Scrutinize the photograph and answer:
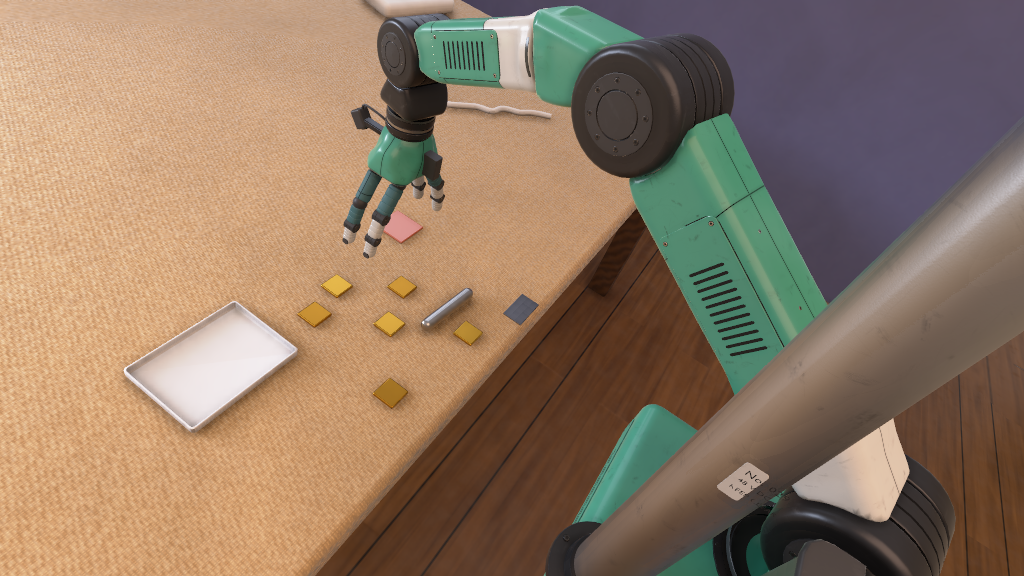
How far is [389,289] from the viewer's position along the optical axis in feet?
3.25

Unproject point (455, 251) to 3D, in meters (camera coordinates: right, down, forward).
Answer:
(-0.113, -0.073, 1.102)

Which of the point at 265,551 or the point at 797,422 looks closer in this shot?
the point at 797,422

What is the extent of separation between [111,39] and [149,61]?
11.8 centimetres

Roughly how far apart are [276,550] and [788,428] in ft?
2.09

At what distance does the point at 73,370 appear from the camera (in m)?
0.75

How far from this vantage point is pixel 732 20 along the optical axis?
2046 millimetres

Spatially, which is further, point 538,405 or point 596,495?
point 538,405

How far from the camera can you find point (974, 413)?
7.584 ft

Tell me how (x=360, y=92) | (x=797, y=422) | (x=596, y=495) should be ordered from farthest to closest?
(x=360, y=92)
(x=596, y=495)
(x=797, y=422)

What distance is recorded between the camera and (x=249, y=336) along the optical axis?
0.85 meters

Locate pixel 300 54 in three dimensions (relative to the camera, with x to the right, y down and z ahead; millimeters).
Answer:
(-556, -614, 1449)

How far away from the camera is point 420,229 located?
3.650 feet

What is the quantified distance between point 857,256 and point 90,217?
2.50 m

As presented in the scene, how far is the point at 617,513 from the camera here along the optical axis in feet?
1.34

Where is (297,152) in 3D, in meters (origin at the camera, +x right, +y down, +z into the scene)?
(-0.460, -0.290, 1.180)

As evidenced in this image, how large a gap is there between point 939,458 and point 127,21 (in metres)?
2.96

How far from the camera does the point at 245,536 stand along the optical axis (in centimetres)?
67.1

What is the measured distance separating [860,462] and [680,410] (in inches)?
62.40

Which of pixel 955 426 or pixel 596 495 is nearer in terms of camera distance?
pixel 596 495

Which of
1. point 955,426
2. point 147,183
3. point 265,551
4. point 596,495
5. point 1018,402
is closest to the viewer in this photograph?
point 596,495

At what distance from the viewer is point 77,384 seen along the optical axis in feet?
2.43

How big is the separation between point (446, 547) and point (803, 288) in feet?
4.12
